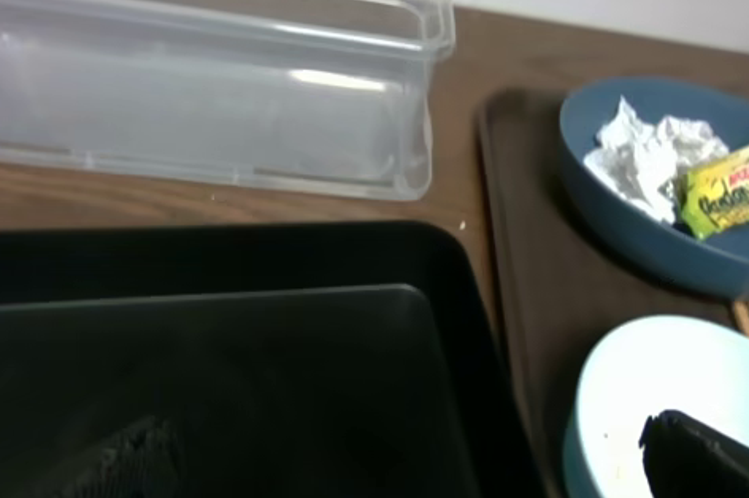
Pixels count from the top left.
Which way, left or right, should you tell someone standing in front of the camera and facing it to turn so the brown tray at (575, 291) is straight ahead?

left

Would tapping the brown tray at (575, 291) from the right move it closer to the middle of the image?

yes

